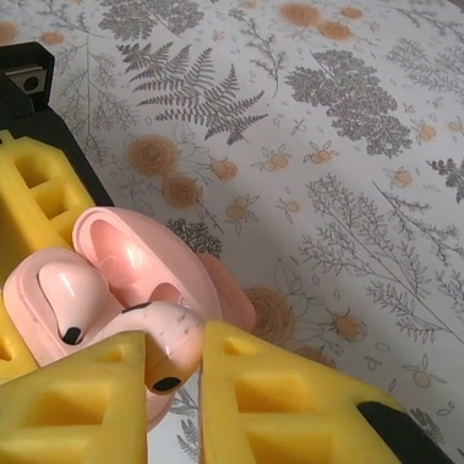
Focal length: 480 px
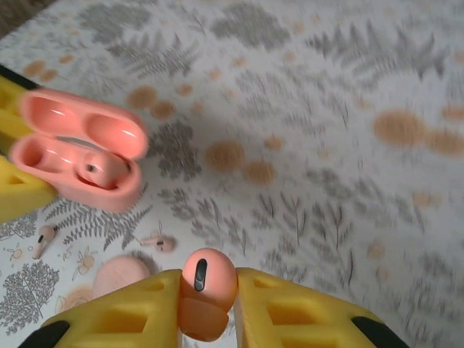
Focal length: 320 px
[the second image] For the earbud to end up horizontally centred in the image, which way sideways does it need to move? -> Right
